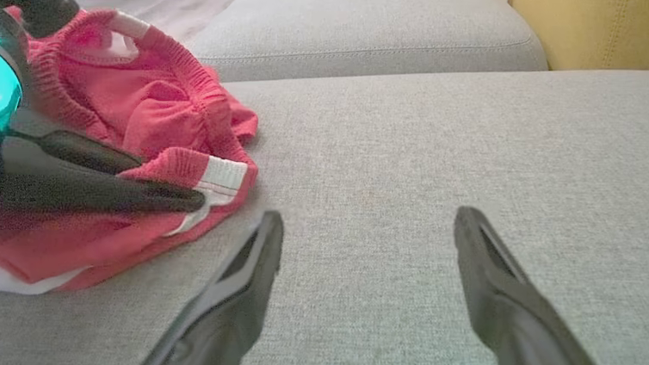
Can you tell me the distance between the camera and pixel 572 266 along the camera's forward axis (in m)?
0.18

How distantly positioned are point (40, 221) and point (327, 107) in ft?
0.68

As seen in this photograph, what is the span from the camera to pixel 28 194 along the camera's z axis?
0.590ft

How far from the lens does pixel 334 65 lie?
603 mm

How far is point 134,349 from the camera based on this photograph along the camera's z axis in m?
0.17

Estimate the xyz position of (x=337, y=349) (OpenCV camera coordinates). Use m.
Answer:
(0.005, 0.065, 0.163)

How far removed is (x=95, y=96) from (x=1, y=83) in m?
0.06

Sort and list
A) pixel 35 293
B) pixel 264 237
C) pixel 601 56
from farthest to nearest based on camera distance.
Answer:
pixel 601 56 → pixel 35 293 → pixel 264 237

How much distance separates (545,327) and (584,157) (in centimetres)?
21.9

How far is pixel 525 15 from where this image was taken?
2.433 ft

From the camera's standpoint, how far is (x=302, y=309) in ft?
0.59

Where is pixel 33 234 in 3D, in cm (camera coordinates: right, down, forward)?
(-12.0, 2.2, 18.4)

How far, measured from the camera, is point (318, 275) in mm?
192

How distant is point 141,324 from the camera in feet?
0.60

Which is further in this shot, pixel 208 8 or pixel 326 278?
pixel 208 8

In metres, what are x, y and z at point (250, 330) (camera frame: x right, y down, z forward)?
(-0.015, 0.030, 0.086)

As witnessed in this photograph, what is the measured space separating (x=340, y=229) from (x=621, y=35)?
0.50 metres

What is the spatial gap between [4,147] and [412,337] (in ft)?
0.59

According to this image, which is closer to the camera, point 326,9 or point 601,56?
point 601,56

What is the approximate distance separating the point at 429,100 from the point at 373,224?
0.532 ft

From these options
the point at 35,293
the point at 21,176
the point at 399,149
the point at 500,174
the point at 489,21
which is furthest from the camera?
the point at 489,21

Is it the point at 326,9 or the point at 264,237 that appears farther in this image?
the point at 326,9

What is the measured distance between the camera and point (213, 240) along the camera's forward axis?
8.51 inches
